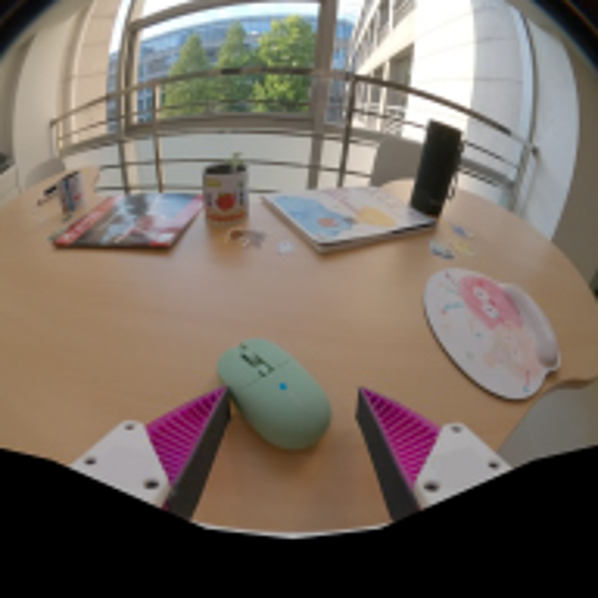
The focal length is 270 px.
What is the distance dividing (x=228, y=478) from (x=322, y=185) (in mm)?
1781

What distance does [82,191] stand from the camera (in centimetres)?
45.4

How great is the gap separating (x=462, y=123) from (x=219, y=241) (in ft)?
6.051

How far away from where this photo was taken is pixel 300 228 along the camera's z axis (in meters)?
0.392

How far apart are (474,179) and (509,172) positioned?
1.151ft

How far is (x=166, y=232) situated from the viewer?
0.367 m

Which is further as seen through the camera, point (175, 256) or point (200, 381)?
point (175, 256)

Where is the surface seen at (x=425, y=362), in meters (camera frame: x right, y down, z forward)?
(0.124, 0.063, 0.243)

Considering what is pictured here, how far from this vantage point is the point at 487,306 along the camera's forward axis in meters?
0.310

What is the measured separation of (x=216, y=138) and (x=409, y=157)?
125.3 cm

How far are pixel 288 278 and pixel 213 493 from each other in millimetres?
241

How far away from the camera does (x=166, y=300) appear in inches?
10.76

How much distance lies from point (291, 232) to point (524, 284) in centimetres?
44.5

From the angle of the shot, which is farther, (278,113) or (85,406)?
(278,113)

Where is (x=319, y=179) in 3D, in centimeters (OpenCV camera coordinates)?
(13.6, -78.3, 166.3)

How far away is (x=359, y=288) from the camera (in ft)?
1.045

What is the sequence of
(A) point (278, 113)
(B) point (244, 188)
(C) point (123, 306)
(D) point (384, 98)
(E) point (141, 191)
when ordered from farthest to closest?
1. (E) point (141, 191)
2. (A) point (278, 113)
3. (D) point (384, 98)
4. (B) point (244, 188)
5. (C) point (123, 306)

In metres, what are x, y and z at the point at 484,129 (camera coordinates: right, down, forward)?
(1.286, -1.148, 1.236)

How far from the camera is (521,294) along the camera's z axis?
32.2cm

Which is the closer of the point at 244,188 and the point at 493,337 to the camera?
the point at 493,337

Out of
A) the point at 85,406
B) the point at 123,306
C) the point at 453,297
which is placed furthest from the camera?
the point at 453,297

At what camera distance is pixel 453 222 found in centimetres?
52.0

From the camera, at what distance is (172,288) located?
0.289 metres
